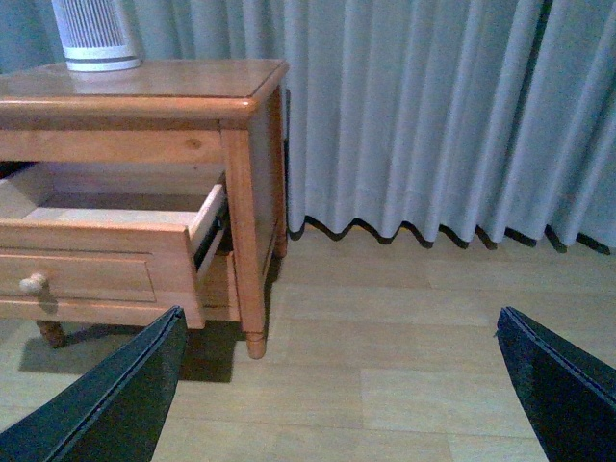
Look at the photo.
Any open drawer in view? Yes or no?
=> Yes.
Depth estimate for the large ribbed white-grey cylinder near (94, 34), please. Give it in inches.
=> Approximately 25.2 inches.
